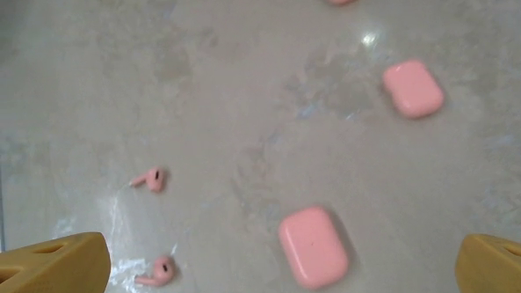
<question>If a wipe transition reveals the image starting from the left edge, is the gripper revealed after or before the pink earbud at pixel (164, 267)?</question>
<answer>after</answer>
<question>Would telling the robot to swing its gripper leftward in the camera frame send it toward it or away from it, with respect to the pink earbud at pixel (164, 267)?</question>
<answer>toward it</answer>
